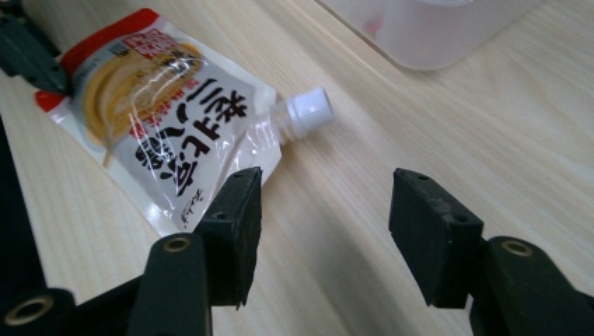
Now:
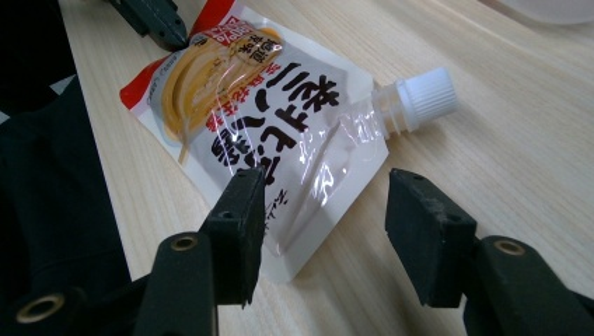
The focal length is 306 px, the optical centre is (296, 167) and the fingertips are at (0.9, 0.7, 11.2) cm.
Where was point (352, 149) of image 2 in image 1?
[255, 154]
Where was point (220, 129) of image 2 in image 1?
[145, 138]
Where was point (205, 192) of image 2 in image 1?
[129, 192]
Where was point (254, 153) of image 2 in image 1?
[176, 159]
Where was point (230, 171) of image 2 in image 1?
[153, 175]
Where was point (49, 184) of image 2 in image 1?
out of view
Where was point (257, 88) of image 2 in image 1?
[178, 102]
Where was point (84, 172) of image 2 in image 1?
out of view
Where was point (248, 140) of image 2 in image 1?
[171, 148]
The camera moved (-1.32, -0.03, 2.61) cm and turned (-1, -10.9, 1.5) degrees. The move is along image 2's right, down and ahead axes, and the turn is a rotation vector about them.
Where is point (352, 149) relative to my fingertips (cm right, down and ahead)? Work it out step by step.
Match in image 1: (255, 154)
Lens distortion: small
Without the rotation = (255, 154) rotated by (1, 10.9, -1.5) degrees = (313, 149)
Shift in x = 313 - 352 = -39 px
Pixels from centre = 313 - 296 = 17 px
Depth = (focal length * move right - pixels from centre * move ahead) / shift = (306 * (-1.32) - 17 * 2.61) / (-39) = (-403.92 - 44.37) / (-39) = -448.29 / (-39) = 11.5 cm
Right of the camera = (x - centre x) * depth / focal length = (352 - 296) * 11.5 / 306 = 2.1 cm
Down from the camera = (y - centre y) * depth / focal length = (149 - 167) * 11.5 / 306 = -0.7 cm
From the fingertips = (right, down, depth) - fingertips = (2.1, -0.7, 11.5) - (0.9, 0.7, 11.2) = (1.2, -1.4, 0.3) cm
Between the fingers? maybe
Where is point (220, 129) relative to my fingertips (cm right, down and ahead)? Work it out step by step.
Match in image 1: (145, 138)
Lens distortion: small
Without the rotation = (145, 138) rotated by (1, 10.9, -1.5) degrees = (211, 138)
Shift in x = 211 - 220 = -9 px, too small to triangulate
Depth ~ 13.8 cm
Right of the camera = (x - centre x) * depth / focal length = (220 - 296) * 13.8 / 306 = -3.4 cm
Down from the camera = (y - centre y) * depth / focal length = (129 - 167) * 13.8 / 306 = -1.7 cm
From the fingertips = (right, down, depth) - fingertips = (-3.4, -1.7, 13.8) - (0.9, 0.7, 11.2) = (-4.3, -2.4, 2.6) cm
Between the fingers? no
